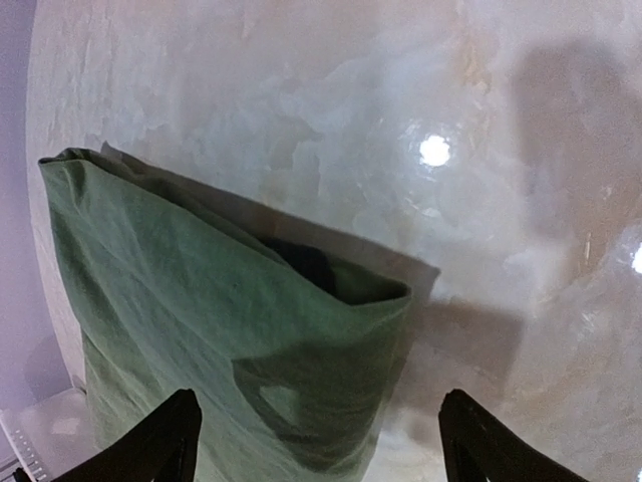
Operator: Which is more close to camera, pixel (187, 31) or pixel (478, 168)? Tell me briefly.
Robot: Going with pixel (478, 168).
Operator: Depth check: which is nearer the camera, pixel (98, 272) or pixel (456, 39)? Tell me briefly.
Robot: Pixel (456, 39) is nearer the lens.
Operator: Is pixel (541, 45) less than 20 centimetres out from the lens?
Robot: Yes
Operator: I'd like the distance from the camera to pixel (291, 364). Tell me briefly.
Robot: Somewhere near 9.3 centimetres.
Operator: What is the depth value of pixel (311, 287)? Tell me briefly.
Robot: I'd say 8.6 centimetres.
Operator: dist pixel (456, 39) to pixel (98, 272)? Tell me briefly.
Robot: They're about 20.6 centimetres apart.
